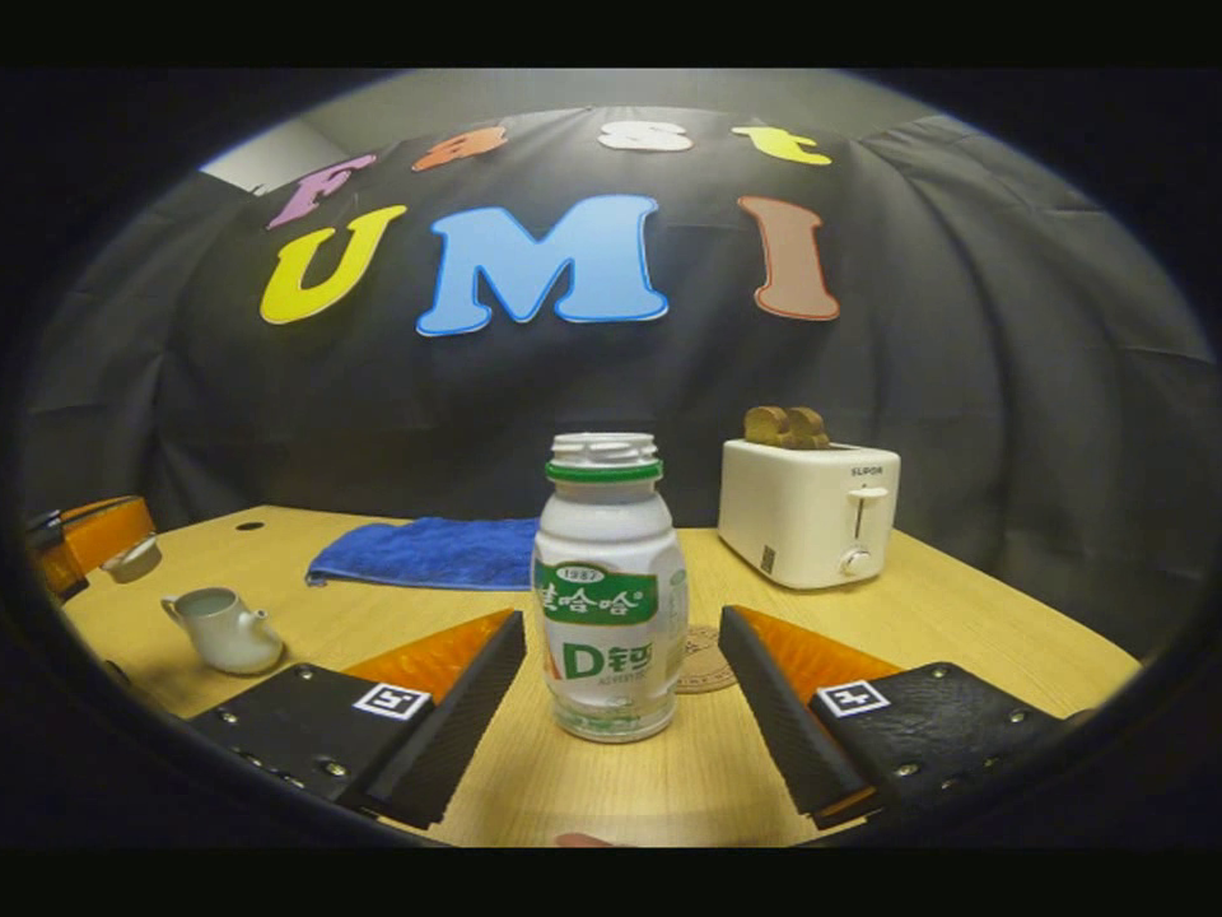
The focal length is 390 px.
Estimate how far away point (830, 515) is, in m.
0.285
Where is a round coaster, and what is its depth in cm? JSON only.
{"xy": [705, 670], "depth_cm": 20.5}
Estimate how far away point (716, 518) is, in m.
0.520
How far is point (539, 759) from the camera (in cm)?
13.5
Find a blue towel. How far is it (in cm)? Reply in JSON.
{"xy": [434, 552], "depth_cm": 37.6}
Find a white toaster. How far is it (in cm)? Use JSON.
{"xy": [807, 498], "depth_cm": 29.0}
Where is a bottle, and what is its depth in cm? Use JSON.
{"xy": [610, 562], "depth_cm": 12.7}
